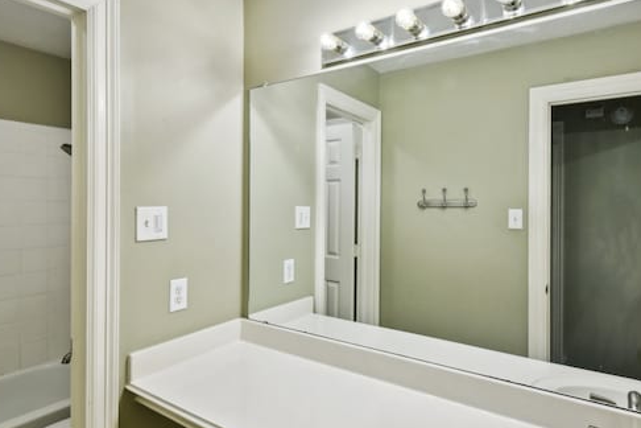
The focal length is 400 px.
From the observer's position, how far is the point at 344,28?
149 centimetres

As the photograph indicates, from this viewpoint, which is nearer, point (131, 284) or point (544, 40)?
point (544, 40)

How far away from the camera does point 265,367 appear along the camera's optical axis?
1.46m

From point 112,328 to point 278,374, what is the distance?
58cm

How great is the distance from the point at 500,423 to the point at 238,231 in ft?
3.93

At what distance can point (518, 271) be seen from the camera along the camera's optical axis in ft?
3.87

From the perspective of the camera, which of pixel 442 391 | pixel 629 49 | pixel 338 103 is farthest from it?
pixel 338 103

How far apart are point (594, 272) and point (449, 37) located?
2.67 feet

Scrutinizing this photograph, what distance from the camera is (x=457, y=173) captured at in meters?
1.26

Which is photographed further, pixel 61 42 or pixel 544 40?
pixel 61 42

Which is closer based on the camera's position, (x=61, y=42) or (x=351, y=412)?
(x=351, y=412)

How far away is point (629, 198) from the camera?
100cm

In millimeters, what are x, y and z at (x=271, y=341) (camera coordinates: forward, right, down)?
(1657, -206, 529)

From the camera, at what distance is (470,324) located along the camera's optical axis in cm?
126

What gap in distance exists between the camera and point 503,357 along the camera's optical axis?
1.20 meters

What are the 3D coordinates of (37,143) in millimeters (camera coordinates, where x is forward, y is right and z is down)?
(2528, -1795, -447)

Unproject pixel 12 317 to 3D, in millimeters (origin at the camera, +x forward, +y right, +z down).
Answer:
(2401, -1855, 624)

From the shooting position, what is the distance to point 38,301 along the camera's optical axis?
2524 mm

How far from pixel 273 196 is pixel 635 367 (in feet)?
4.39

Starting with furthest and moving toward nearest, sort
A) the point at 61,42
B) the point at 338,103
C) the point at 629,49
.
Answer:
the point at 61,42 > the point at 338,103 > the point at 629,49

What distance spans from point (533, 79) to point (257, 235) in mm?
1190

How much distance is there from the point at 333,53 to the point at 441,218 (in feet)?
2.43

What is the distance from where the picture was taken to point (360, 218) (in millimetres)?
1485
